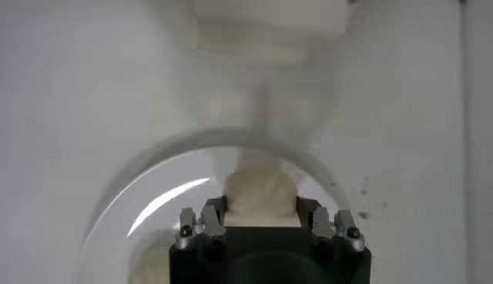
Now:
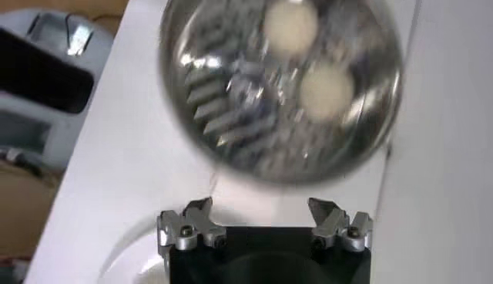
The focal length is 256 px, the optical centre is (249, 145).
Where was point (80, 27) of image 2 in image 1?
out of view
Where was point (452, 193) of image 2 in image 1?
out of view
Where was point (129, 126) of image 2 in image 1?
[69, 33]
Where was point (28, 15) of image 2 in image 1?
out of view
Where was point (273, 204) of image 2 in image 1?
[312, 104]
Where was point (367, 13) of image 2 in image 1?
out of view
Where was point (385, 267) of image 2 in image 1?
out of view
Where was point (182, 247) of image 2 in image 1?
on the gripper
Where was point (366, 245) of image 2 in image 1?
on the gripper
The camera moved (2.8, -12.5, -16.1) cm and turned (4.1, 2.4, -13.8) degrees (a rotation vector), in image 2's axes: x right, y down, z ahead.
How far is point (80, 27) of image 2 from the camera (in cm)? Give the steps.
Match in image 1: out of view, so can't triangulate
Depth by eye ≈ 96.3 cm
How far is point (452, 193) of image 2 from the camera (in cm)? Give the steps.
Match in image 1: out of view, so can't triangulate
Depth by eye ≈ 56.1 cm
